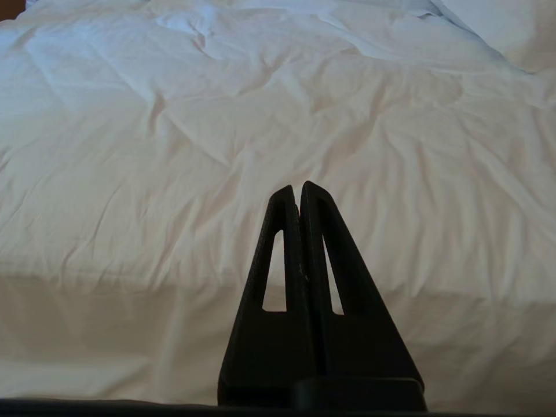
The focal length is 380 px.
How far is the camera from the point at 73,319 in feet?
1.385

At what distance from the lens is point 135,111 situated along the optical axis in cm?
53.3

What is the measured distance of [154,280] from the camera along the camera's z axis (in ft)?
1.203

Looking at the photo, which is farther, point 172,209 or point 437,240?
point 172,209

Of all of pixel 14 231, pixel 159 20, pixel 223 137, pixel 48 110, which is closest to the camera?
pixel 14 231

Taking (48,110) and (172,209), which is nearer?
(172,209)

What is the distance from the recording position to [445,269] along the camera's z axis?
353mm

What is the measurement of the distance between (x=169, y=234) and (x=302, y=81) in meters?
0.346

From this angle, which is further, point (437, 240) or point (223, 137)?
point (223, 137)

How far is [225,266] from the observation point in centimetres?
36.2

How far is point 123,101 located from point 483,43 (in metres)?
0.627

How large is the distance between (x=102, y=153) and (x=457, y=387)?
1.619 feet

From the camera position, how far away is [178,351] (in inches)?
16.21

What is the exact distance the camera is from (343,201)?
0.393 m

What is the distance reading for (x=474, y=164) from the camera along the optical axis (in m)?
0.432

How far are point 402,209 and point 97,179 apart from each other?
33.9 cm

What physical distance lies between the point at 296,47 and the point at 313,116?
256mm

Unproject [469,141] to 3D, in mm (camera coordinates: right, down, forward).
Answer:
(233, -82, 466)

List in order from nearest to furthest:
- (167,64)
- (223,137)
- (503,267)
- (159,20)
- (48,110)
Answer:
(503,267) < (223,137) < (48,110) < (167,64) < (159,20)

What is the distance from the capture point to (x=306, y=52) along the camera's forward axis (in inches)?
26.99

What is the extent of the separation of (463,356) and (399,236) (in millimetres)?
139

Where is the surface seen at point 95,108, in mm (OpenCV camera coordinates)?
(-268, -147, 542)

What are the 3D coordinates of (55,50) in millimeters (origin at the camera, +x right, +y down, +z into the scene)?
(-425, -303, 702)
